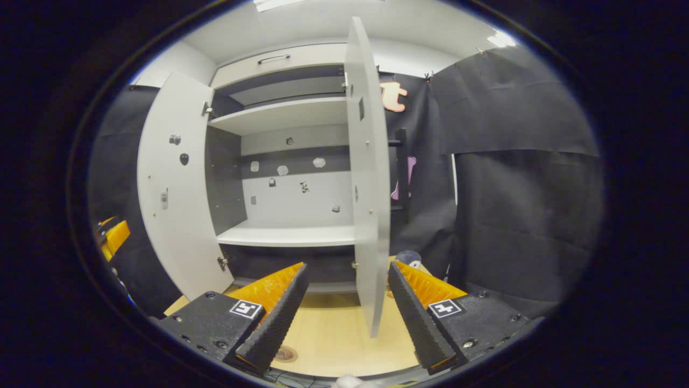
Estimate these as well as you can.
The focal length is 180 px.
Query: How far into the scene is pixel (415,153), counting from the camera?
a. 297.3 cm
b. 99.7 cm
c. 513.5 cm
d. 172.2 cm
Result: b. 99.7 cm
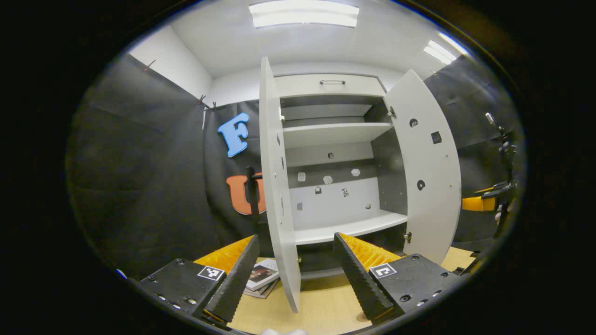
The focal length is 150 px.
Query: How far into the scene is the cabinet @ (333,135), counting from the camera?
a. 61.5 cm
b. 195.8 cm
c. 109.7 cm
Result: a. 61.5 cm
